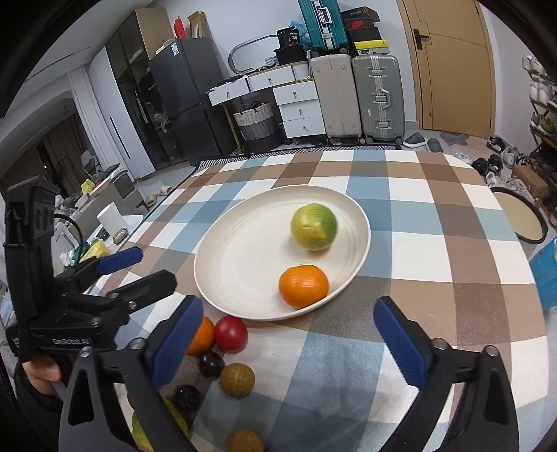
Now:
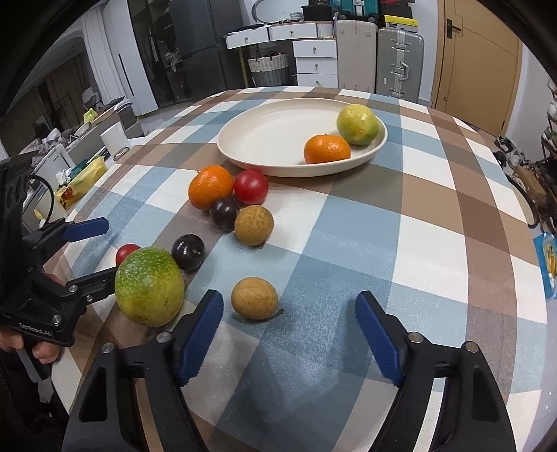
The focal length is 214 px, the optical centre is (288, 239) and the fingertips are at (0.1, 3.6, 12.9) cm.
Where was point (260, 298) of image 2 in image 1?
[246, 451]
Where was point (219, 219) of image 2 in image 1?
[206, 375]
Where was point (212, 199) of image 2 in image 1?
[197, 352]
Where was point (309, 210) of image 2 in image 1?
[289, 353]
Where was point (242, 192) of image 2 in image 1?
[223, 342]
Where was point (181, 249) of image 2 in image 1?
[181, 396]
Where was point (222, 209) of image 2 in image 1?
[207, 363]
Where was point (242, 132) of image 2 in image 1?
[220, 247]
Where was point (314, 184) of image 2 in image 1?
[294, 319]
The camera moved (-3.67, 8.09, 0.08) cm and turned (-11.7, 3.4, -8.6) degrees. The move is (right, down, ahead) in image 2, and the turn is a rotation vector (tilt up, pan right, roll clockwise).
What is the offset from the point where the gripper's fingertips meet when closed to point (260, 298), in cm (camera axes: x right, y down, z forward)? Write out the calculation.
Match in image 1: (246, 451)
Lens distortion: too large to triangulate
Depth by eye: about 10.9 cm
Right of the camera = (x - centre x) * depth / focal length = (260 - 288) * 10.9 / 214 = -1.4 cm
Down from the camera = (y - centre y) * depth / focal length = (298 - 239) * 10.9 / 214 = 3.0 cm
From the fingertips = (right, down, depth) - fingertips = (-1.4, 3.0, 10.9) - (0.1, 3.6, 12.9) = (-1.5, -0.6, -2.0) cm
Between the fingers? maybe
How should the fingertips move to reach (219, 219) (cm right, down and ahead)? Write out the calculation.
Match in image 1: (206, 375)
Lens distortion: too large to triangulate
Depth by eye: about 14.9 cm
Right of the camera: about -5.0 cm
Down from the camera: about -1.5 cm
From the fingertips = (right, down, depth) - fingertips = (-5.0, -1.5, 14.9) - (0.1, 3.6, 12.9) = (-5.1, -5.1, 2.0) cm
Between the fingers? no
